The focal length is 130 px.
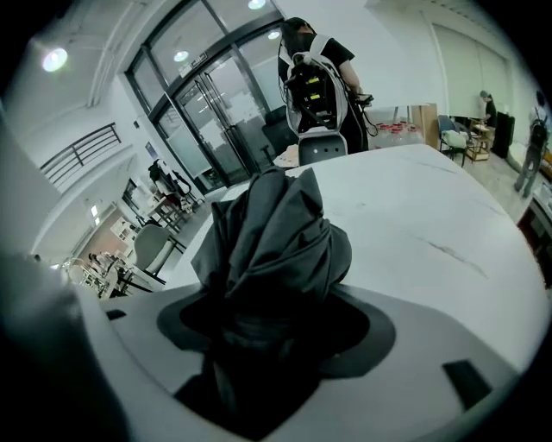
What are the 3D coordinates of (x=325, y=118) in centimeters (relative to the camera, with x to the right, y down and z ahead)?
(29.8, -58.5, 63.2)

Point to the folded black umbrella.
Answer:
(271, 242)

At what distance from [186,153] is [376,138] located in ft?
12.087

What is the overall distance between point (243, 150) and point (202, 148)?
977 millimetres

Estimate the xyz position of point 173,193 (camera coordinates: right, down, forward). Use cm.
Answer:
(-259.3, -61.0, 281.3)

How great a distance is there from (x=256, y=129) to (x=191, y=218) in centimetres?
237.8

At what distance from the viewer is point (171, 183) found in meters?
2.494

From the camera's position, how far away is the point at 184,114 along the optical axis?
1.953m

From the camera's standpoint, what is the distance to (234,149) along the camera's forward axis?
2424 millimetres

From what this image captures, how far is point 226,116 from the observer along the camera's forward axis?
6.586 feet

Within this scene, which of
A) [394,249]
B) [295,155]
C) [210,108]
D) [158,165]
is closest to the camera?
[394,249]

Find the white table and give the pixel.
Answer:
[414,215]

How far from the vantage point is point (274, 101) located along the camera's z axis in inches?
68.83

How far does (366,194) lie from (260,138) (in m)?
2.557

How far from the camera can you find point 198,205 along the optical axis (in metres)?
3.135

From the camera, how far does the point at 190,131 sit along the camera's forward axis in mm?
2180

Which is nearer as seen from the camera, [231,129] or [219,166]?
[231,129]

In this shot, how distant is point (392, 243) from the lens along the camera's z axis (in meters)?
0.128

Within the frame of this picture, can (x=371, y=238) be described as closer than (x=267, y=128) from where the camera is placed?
Yes
